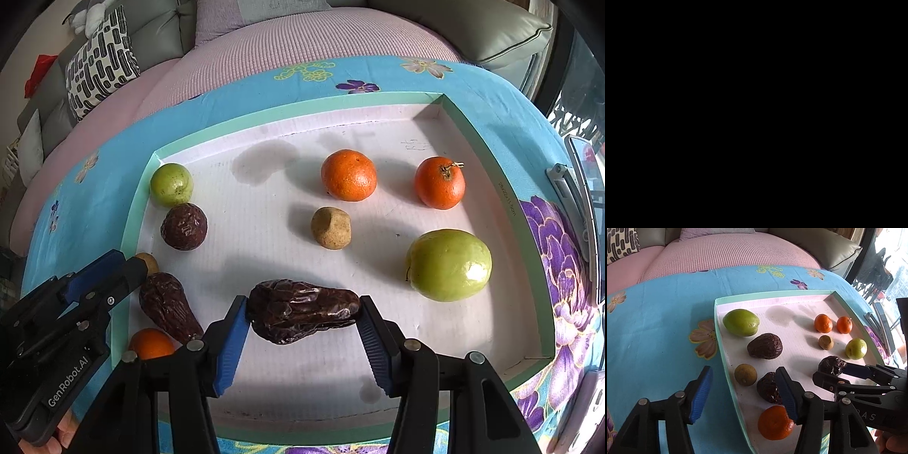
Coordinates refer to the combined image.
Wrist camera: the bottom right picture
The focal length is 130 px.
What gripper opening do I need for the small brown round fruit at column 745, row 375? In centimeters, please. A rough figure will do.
Approximately 3 cm.
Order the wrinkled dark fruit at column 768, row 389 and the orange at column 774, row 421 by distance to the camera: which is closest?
The orange.
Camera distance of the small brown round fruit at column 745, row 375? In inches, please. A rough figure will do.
Approximately 6 in.
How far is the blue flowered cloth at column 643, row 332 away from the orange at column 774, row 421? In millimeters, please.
Approximately 238 mm.
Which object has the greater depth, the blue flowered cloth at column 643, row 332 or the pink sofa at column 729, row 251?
The pink sofa.
